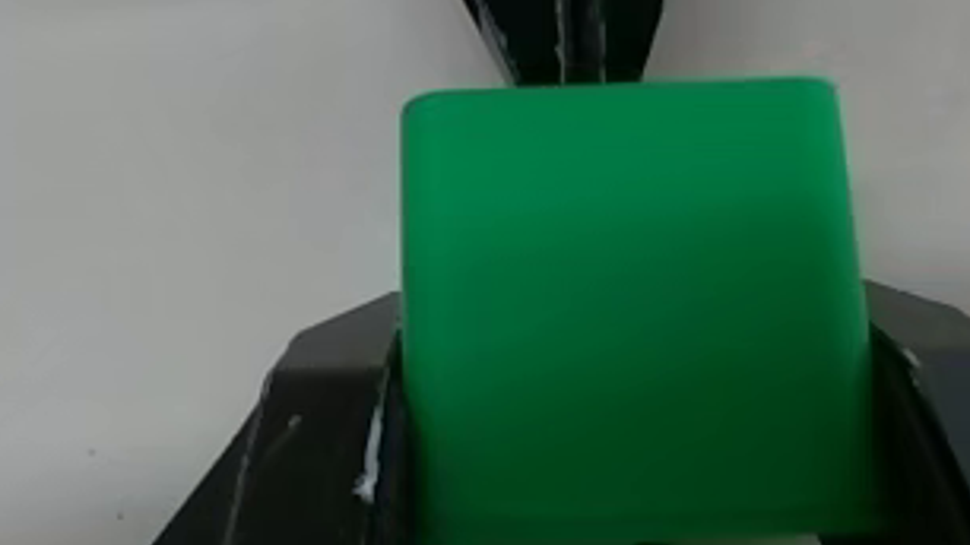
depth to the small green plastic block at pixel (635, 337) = 2.9 inches
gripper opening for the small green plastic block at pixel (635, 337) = 1.1 inches
